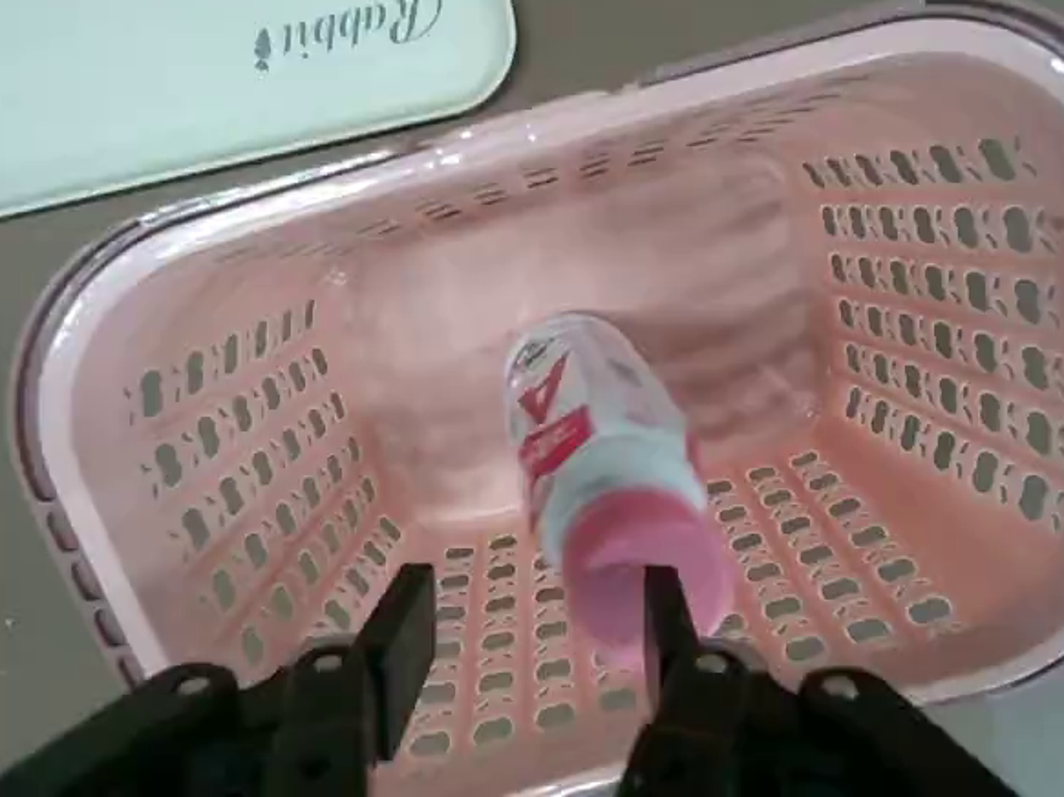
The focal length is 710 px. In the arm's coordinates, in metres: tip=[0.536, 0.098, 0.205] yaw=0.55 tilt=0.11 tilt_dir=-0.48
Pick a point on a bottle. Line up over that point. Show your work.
Bottle: pixel (615, 490)
Spot straight below the gripper: (541, 595)
Error right in the image ≈ 0.018 m
Error up in the image ≈ 0.020 m
Image right, in the arm's axes = (cos(yaw), sin(yaw)) = (cos(0.55), sin(0.55)) = (0.853, 0.523)
Image up, in the arm's axes = (-sin(yaw), cos(yaw)) = (-0.523, 0.853)
Move = error right × image right + error up × image up = 0.018 × (0.853, 0.523) + 0.020 × (-0.523, 0.853) = (0.005, 0.026) m
Goal = tip + move = (0.536, 0.098) + (0.005, 0.026) = (0.541, 0.124) m
Length of the move = √(0.005² + 0.026²) = 0.026 m
Already lined up (within 0.02 m)? 0.026 ≥ 0.02, so no
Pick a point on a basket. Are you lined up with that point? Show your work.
Basket: pixel (861, 231)
Spot straight below the gripper: (541, 595)
Error right in the image ≈ 0.133 m
Error up in the image ≈ 0.073 m
Image right, in the arm's axes = (cos(yaw), sin(yaw)) = (cos(0.55), sin(0.55)) = (0.853, 0.523)
Image up, in the arm's axes = (-sin(yaw), cos(yaw)) = (-0.523, 0.853)
Move = error right × image right + error up × image up = 0.133 × (0.853, 0.523) + 0.073 × (-0.523, 0.853) = (0.075, 0.132) m
Goal = tip + move = (0.536, 0.098) + (0.075, 0.132) = (0.611, 0.230) m
Length of the move = √(0.075² + 0.132²) = 0.152 m
Lined up (within 0.02 m)? 0.152 ≥ 0.02, so no
